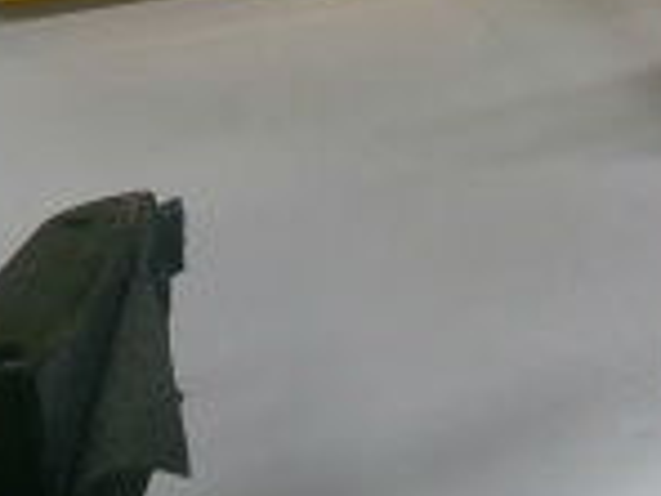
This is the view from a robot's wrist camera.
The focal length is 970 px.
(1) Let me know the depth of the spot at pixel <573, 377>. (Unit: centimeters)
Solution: about 18.2 centimeters
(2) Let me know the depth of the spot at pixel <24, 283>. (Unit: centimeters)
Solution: about 9.2 centimeters
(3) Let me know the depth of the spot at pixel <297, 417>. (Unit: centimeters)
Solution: about 17.2 centimeters
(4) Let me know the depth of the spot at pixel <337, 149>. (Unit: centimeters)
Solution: about 21.8 centimeters
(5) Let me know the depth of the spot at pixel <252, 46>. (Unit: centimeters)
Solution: about 23.8 centimeters
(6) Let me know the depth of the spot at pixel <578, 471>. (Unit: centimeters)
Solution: about 16.9 centimeters
